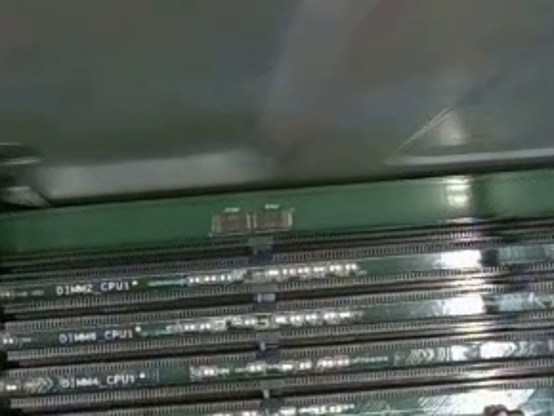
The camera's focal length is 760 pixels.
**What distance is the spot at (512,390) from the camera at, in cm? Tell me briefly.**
About 17 cm.

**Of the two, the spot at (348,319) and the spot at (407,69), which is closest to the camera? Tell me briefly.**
It's the spot at (407,69).

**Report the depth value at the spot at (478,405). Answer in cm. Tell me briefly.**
About 16 cm.

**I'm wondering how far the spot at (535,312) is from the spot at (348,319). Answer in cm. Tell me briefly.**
The distance is about 4 cm.

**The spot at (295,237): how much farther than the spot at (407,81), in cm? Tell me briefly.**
Something like 6 cm.

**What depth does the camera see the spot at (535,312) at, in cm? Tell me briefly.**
Somewhere near 17 cm.

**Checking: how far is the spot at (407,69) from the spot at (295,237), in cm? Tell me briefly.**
The distance is about 7 cm.

